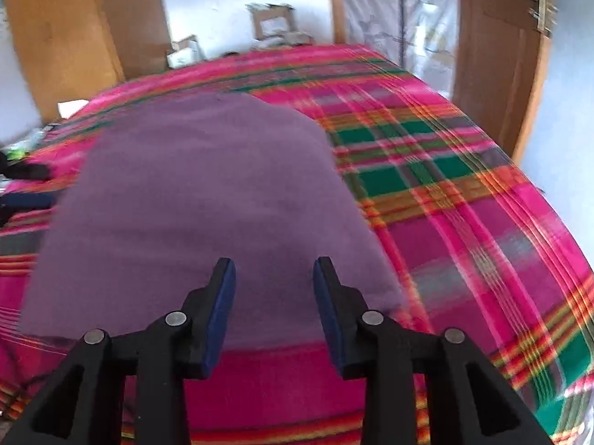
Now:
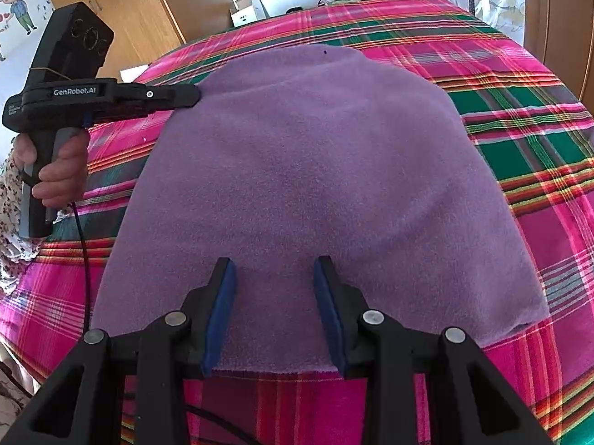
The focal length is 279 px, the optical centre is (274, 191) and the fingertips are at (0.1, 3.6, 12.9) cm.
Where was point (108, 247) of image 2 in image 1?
[30, 260]
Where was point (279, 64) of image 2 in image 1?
[184, 107]
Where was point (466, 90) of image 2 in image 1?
[355, 124]
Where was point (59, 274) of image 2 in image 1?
out of view
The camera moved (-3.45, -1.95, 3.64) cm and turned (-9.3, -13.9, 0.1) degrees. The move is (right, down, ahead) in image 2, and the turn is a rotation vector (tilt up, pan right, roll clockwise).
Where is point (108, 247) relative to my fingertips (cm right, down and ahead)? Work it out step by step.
Match in image 1: (30, 260)
Lens distortion: too large to triangulate
Depth by eye: about 22.8 cm
Right of the camera: about -15.8 cm
Down from the camera: about 5.3 cm
From the fingertips = (right, down, depth) - fingertips = (-15.8, 5.3, 22.8) - (0.1, 3.6, 12.9) = (-15.9, 1.7, 9.9) cm
Between the fingers? no
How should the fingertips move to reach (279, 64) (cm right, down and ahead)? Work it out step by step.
Match in image 1: (184, 107)
Lens distortion: too large to triangulate
Depth by eye: about 20.3 cm
Right of the camera: about 0.4 cm
Down from the camera: about -10.0 cm
From the fingertips = (right, down, depth) - fingertips = (0.4, -10.0, 20.3) - (0.1, 3.6, 12.9) = (0.3, -13.6, 7.4) cm
Between the fingers? no
